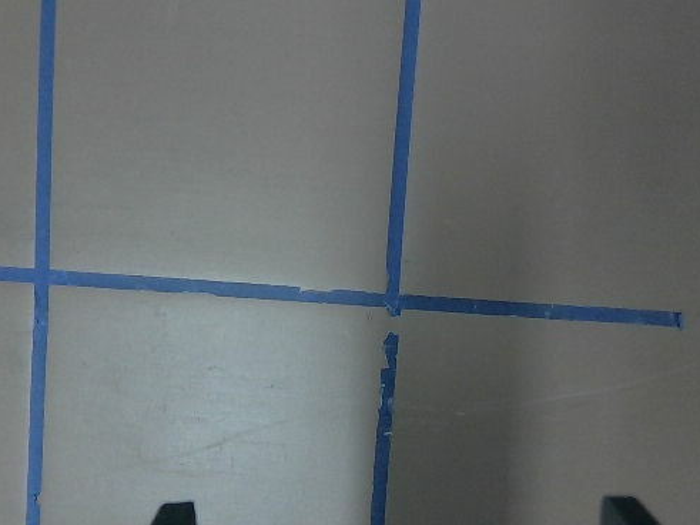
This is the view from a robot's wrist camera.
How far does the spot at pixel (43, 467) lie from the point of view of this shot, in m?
Roughly 0.458 metres

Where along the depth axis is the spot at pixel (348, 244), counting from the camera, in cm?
Roughly 44.5 centimetres

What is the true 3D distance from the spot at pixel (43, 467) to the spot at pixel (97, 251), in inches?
Roughly 6.2 inches

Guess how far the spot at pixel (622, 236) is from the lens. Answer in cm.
Roughly 44.1 centimetres

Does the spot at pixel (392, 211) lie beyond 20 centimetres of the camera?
Yep

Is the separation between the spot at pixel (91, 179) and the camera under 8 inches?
Nope

